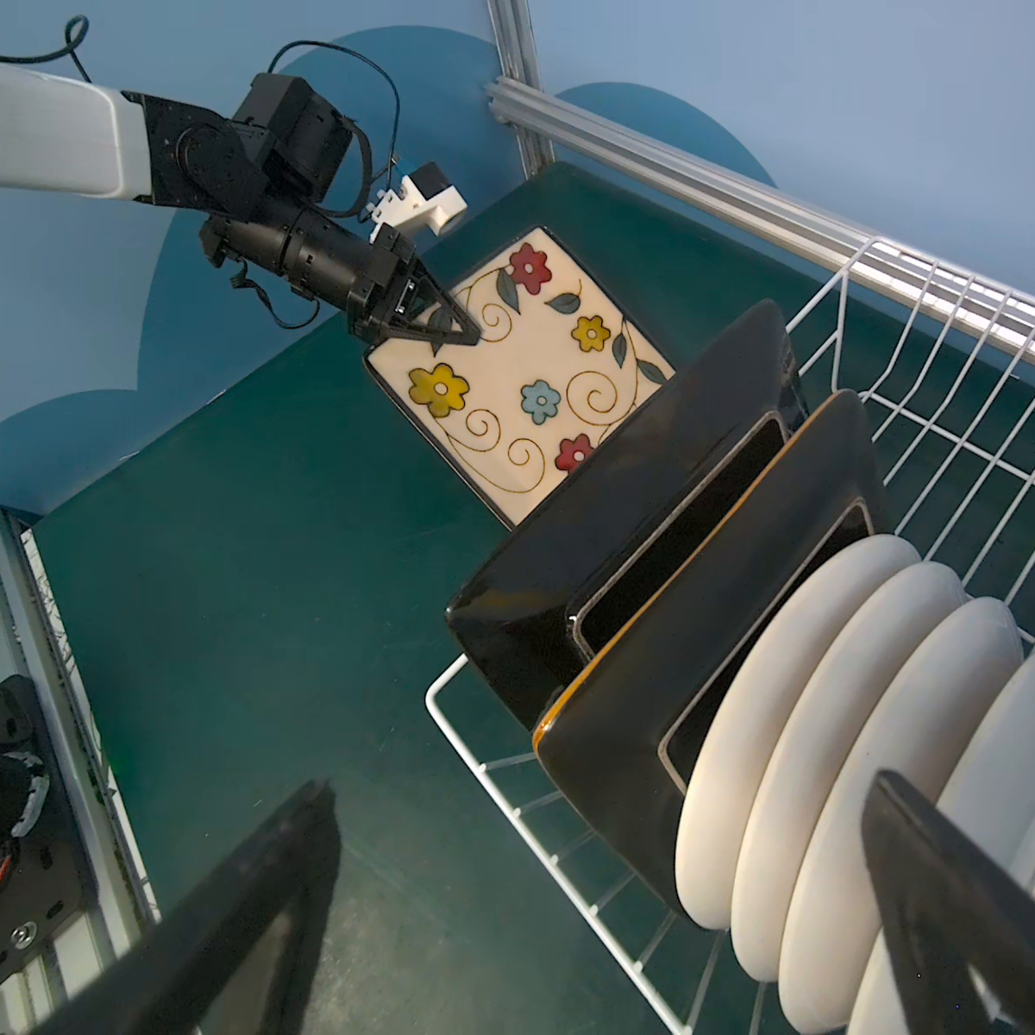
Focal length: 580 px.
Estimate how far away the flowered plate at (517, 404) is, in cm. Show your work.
Physical size ≈ 20.2 cm
Edges: (436, 445), (604, 293)
Apparent size = √((604 − 436)² + (445 − 293)²) = 227 px
Distance from the camera = focal length × physical size / apparent size = 580 × 20.2 / 227 = 51.6 cm
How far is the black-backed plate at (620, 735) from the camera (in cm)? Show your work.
Physical size ≈ 20.0 cm
Edges: (599, 833), (841, 392)
Apparent size = √((841 − 599)² + (833 − 392)²) = 503 px
Distance from the camera = focal length × physical size / apparent size = 580 × 20.0 / 503 = 23.1 cm
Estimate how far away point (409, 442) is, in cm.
55.6
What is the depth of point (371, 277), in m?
0.432
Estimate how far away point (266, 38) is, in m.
0.553
